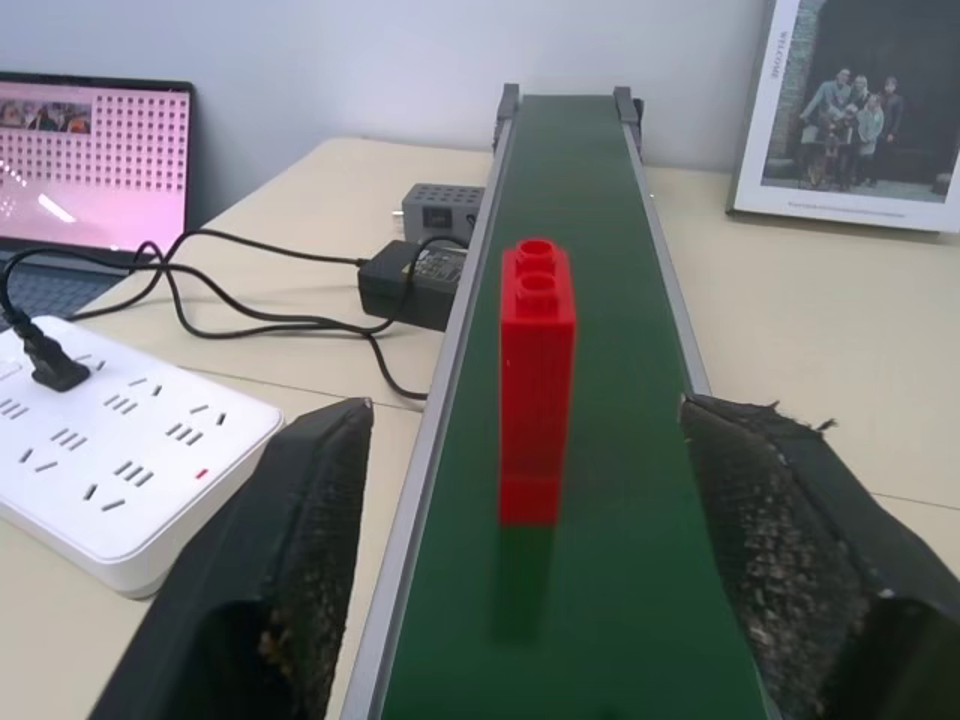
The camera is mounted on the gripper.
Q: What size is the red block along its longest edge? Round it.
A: ~3 inches
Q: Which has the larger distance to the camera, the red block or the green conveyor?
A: The green conveyor
